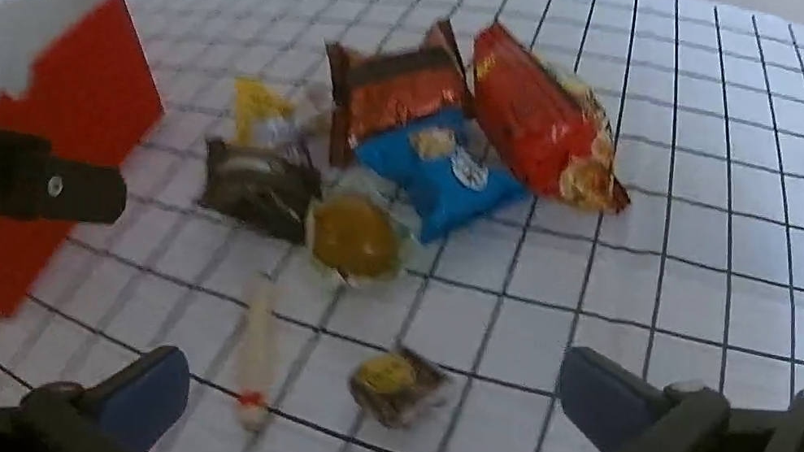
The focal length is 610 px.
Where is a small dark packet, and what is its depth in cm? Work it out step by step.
Position in the image: (395, 381)
Edge pixels: (369, 358), (420, 406)
Span in pixels = sqrt((420 - 369)^2 + (406 - 358)^2) = 70 px
True span: about 2.8 cm
Depth = focal length * true span / span in pixels = 610 * 2.8 / 70 = 24.4 cm
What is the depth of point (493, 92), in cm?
30.9
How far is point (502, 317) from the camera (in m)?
0.275
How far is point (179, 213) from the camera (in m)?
0.352
